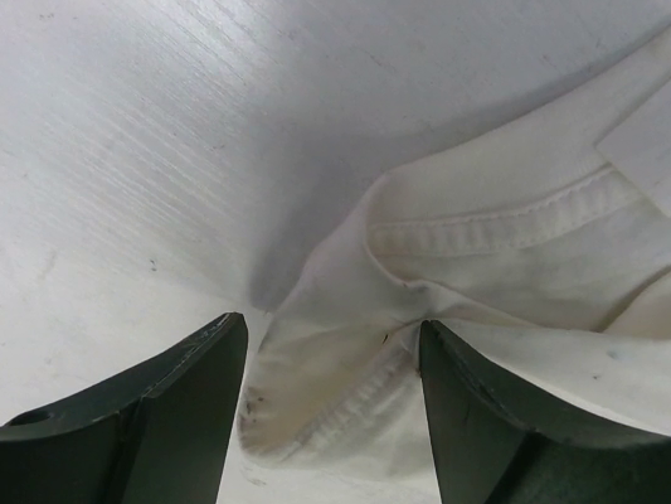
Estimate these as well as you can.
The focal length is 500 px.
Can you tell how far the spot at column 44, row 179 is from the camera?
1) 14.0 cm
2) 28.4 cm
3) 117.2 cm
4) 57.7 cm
1
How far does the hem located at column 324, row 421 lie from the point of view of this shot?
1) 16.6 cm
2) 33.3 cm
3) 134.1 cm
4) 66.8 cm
1
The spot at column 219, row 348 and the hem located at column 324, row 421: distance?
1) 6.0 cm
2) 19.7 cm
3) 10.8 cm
1
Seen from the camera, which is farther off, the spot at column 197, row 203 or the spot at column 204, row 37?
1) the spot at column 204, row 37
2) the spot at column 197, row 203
2
